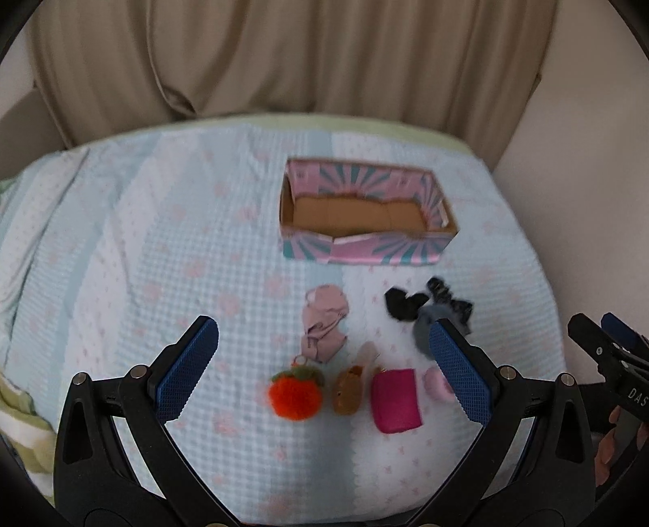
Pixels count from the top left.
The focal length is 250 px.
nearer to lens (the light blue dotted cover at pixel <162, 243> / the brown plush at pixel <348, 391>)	the brown plush
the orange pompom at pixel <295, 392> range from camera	29 cm
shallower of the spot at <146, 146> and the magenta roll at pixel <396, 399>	the magenta roll at pixel <396, 399>
